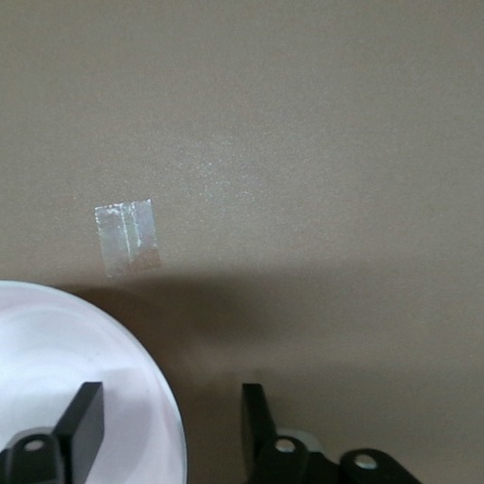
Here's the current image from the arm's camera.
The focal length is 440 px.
Side to side, the width of the small pale scrap is about 2 centimeters.
Looking through the camera, the small pale scrap is about 18 centimeters away.
